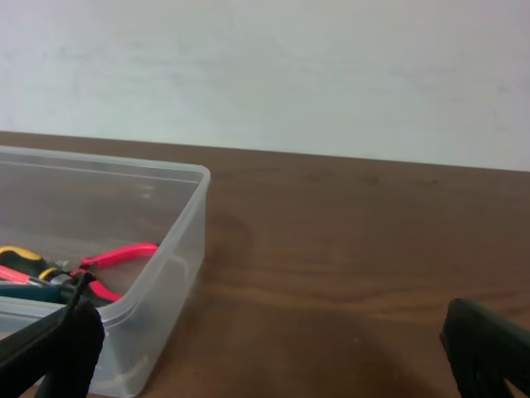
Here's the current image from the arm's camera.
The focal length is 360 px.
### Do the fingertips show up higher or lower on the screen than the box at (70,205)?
Lower.

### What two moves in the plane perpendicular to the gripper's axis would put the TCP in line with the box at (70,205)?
Left: 8.2 inches, then down: 3.5 inches.

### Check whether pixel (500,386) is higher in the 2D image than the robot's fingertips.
No.

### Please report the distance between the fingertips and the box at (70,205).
13.6 inches.

